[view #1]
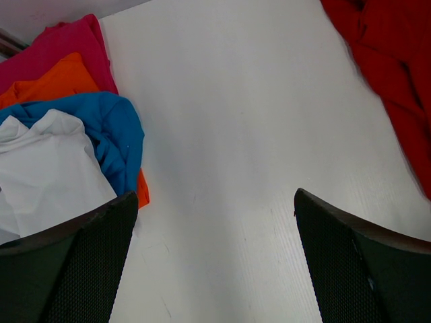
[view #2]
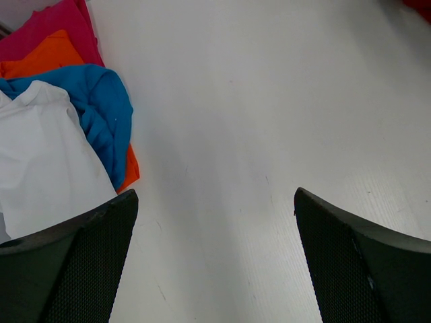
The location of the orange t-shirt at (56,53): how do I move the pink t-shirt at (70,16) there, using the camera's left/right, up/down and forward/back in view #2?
Left by 17mm, down by 58mm, back by 5mm
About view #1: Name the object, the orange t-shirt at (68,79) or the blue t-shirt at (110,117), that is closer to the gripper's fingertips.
The blue t-shirt
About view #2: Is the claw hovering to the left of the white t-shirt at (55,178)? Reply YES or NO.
NO
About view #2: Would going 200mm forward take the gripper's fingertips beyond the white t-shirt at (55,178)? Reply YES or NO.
YES
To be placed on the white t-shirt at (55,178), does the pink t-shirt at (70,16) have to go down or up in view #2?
Down
